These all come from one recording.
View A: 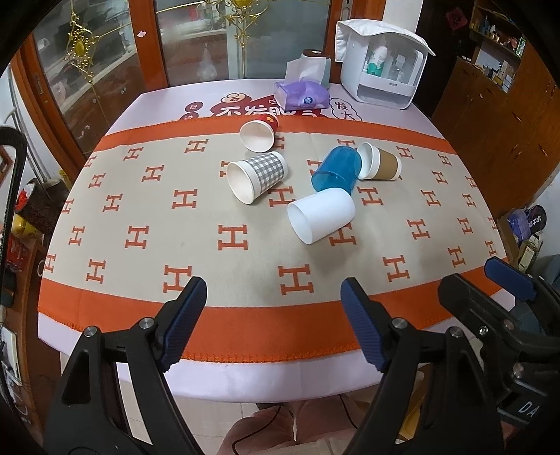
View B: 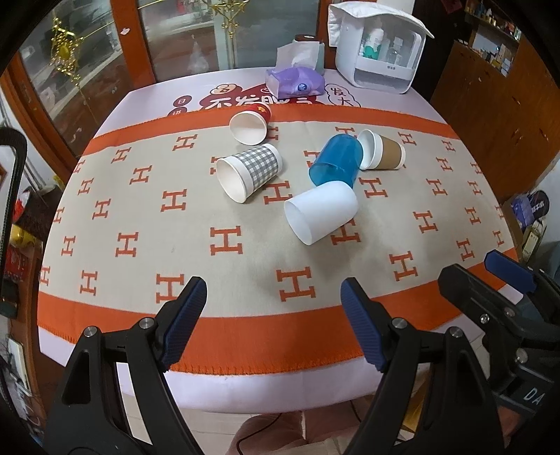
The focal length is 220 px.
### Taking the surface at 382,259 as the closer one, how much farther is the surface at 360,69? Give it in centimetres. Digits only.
20.5

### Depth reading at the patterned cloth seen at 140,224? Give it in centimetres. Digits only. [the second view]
31.9

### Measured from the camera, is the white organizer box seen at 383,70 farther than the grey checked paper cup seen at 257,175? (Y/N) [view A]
Y

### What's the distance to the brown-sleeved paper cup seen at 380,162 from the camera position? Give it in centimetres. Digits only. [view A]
36.9

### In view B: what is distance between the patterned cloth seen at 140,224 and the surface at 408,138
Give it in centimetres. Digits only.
63.3

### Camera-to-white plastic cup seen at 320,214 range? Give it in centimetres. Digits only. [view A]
30.2

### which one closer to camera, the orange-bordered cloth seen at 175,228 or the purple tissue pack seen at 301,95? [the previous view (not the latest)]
orange-bordered cloth

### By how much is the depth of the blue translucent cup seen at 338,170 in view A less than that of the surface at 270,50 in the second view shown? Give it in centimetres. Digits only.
27.2

